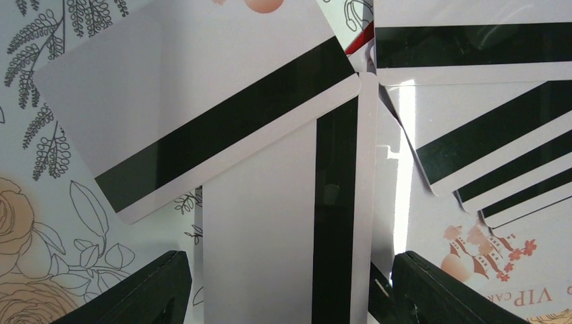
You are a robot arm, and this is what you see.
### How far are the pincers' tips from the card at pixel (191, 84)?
around 2.6 inches

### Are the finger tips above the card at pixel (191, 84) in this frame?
no

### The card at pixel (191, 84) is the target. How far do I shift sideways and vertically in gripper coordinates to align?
left: 1.2 inches / up: 2.2 inches

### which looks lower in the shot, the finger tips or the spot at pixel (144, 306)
the spot at pixel (144, 306)

